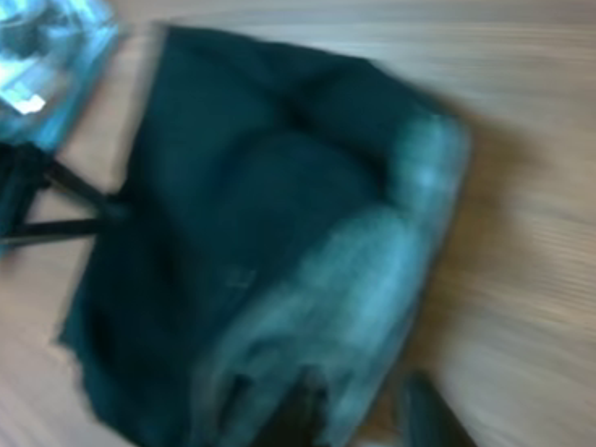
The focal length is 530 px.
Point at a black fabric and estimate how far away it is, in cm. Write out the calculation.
Position in the image: (274, 117)
Opposite edges: (136, 445), (304, 49)
Span in the image = √((304 − 136)² + (445 − 49)²) = 430 px
True span ≈ 26.8 cm
Depth = focal length × true span / span in the image = 530 × 26.8 / 430 = 33.0 cm
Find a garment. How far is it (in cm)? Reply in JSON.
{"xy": [250, 287], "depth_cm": 28.9}
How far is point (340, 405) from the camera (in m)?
0.267
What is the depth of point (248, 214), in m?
0.298
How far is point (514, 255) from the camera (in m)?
0.265
